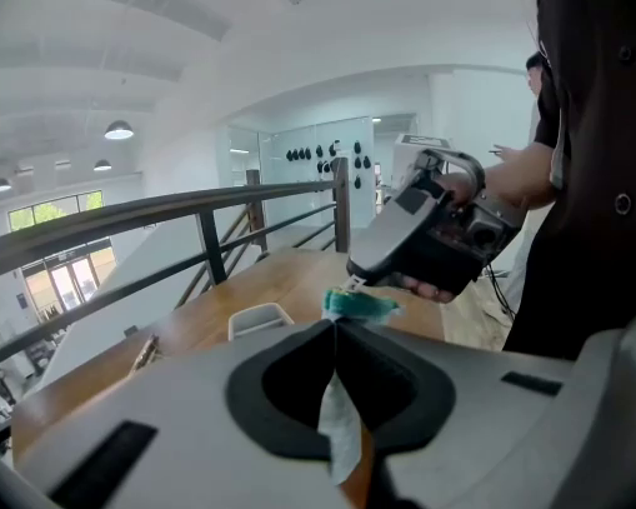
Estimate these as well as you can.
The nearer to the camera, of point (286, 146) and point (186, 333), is point (186, 333).
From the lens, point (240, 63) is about 181 cm away.
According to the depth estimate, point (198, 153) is 292 cm from the camera.
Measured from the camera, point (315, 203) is 416 cm away.
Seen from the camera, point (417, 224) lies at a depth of 11 cm.
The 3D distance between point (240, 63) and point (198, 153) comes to 180 cm.
